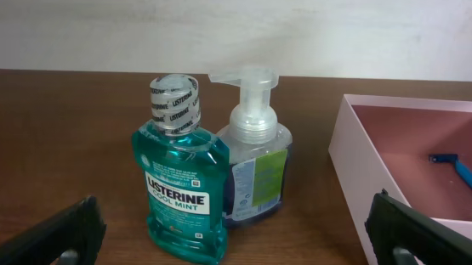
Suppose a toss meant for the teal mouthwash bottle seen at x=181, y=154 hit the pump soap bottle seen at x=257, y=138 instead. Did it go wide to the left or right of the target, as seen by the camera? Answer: right
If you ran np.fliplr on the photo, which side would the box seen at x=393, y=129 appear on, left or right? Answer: left
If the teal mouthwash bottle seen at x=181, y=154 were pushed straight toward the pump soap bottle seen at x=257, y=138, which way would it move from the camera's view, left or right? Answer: right
